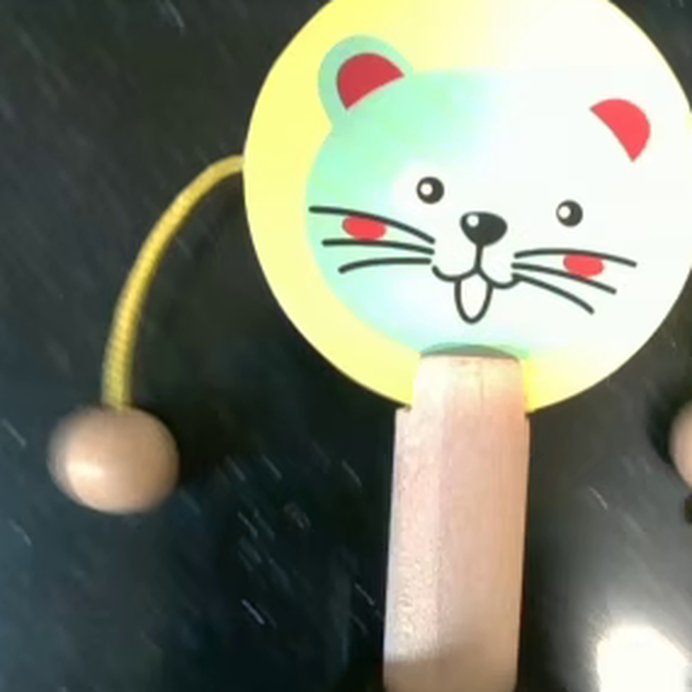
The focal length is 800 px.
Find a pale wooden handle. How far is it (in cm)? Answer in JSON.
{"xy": [460, 462], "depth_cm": 8.8}
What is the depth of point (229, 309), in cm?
10.0
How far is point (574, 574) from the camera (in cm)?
10.6
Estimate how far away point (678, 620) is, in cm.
10.9
